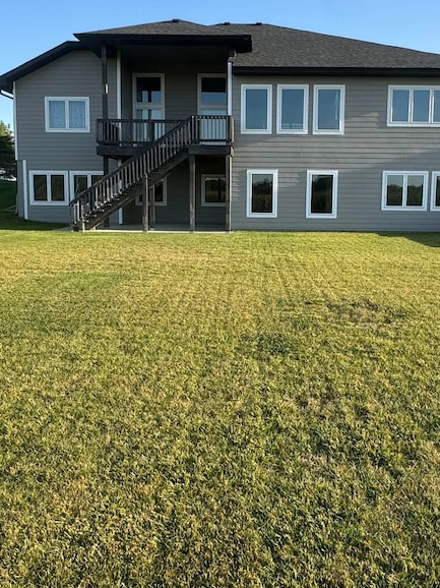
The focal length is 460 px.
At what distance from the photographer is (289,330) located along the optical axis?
201 inches

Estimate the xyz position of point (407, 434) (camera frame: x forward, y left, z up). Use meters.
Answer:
(3.12, -1.26, -0.93)

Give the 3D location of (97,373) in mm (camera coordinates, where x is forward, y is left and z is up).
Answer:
(4134, 1048, -667)

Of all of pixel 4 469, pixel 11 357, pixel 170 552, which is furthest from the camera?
pixel 11 357

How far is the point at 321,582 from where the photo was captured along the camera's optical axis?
6.87 feet

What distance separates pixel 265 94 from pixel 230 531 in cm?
1498

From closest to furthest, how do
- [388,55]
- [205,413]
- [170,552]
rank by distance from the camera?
1. [170,552]
2. [205,413]
3. [388,55]

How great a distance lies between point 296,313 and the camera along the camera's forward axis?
5703 millimetres

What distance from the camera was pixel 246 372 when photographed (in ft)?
13.4

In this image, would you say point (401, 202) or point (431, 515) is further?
point (401, 202)

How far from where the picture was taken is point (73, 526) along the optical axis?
8.08 feet

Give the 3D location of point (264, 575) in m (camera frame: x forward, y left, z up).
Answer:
(2.13, -0.20, -1.21)

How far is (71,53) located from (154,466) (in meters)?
17.3

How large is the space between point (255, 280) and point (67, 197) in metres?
12.2

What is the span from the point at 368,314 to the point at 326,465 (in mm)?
3059

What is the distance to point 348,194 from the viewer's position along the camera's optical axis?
15.6m

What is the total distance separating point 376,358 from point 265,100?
1294 centimetres

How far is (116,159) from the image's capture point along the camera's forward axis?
16418 mm

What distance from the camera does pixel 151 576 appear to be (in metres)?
2.17

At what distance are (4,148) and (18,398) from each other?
47393 mm

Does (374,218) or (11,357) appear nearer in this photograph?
(11,357)

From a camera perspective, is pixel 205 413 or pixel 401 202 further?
pixel 401 202

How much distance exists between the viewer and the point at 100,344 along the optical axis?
478 cm
